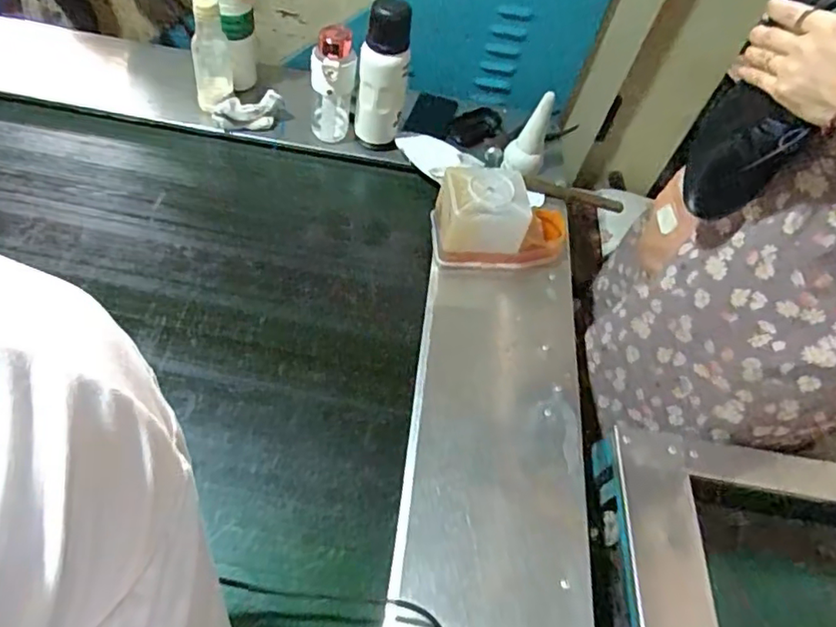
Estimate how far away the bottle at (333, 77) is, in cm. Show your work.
Endpoints: (333, 24), (333, 144)
Actual size ~ 19.8 cm
Size in pixels = 144 - 24 = 120 px
Focal length ~ 600 px
Depth = focal length * actual size / size in pixels = 600 * 19.8 / 120 = 99.0 cm
